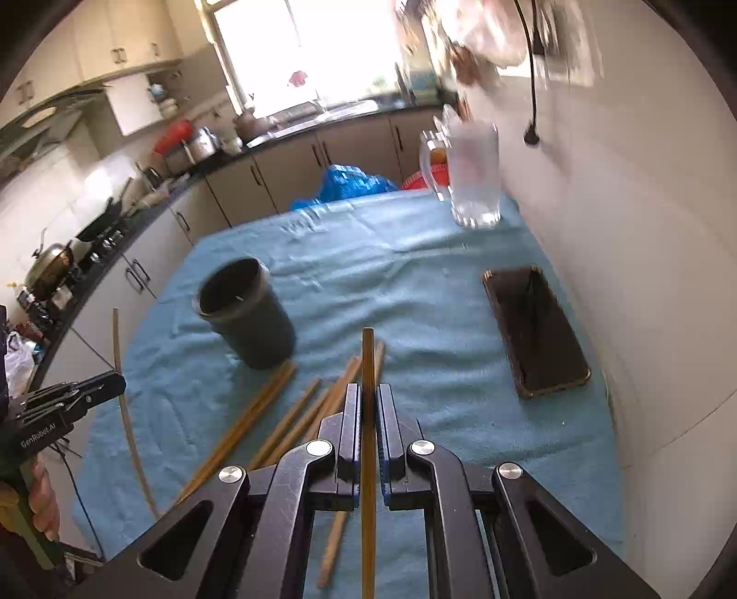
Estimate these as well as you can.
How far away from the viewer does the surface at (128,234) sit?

92.6 centimeters.

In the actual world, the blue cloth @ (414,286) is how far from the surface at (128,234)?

133.1 centimeters.

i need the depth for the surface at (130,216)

112.1 centimeters.

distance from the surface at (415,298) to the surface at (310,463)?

27.5 centimeters.

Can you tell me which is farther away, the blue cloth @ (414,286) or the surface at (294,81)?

The surface at (294,81).

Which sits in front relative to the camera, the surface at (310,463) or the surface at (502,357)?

The surface at (310,463).

